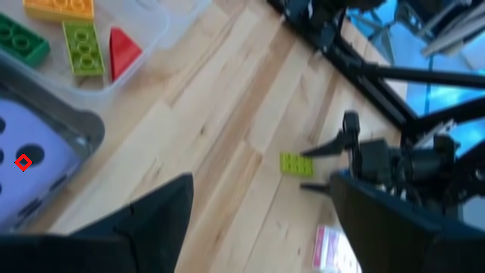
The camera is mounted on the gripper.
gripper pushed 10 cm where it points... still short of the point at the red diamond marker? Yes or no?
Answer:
no
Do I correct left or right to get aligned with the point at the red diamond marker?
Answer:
left
